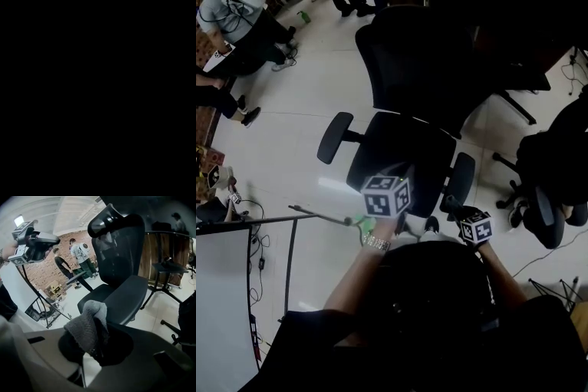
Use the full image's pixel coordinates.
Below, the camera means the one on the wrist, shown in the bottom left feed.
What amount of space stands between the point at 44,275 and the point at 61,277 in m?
0.771

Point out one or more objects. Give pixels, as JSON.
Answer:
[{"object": "grey knitted cloth", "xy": [88, 324]}]

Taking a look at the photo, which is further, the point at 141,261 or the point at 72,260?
the point at 72,260

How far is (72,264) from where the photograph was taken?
256.5 centimetres

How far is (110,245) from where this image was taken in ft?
1.237

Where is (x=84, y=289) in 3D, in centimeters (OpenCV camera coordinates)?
(-49.1, -17.3, 204.4)

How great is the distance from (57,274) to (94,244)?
254.6cm

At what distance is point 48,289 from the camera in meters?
1.849

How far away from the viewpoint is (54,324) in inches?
50.84

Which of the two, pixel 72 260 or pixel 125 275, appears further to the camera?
pixel 72 260

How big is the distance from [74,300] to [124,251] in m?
1.776

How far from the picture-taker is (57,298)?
6.408 ft

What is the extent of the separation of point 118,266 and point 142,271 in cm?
101.5

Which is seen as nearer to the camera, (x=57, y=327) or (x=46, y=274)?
(x=57, y=327)

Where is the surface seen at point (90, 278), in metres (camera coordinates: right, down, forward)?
(-0.345, -0.737, 2.600)

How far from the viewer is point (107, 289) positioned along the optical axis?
66.8 centimetres

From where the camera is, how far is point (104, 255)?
0.474 m

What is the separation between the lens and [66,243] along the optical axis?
2095 mm
